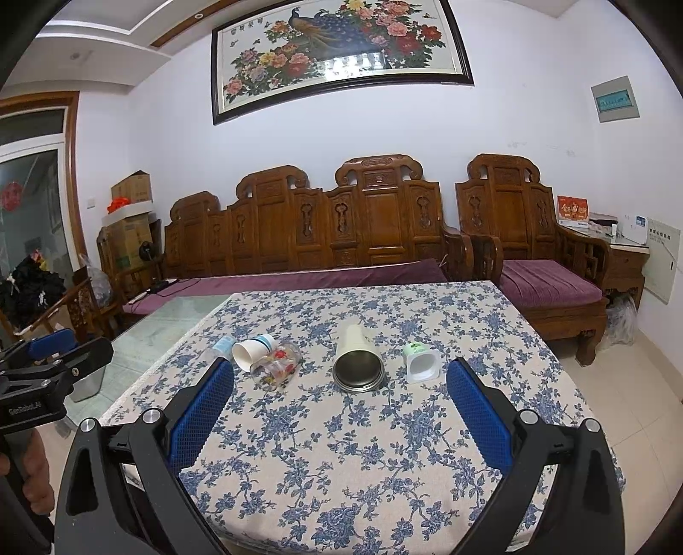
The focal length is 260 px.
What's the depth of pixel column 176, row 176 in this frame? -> Maybe 173 cm.
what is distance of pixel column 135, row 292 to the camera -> Roughly 152 cm from the viewpoint.
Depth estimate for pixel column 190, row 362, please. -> Estimated at 58 cm.
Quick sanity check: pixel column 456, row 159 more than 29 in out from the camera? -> Yes
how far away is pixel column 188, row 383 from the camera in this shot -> Around 50 cm.
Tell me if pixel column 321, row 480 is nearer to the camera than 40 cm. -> Yes
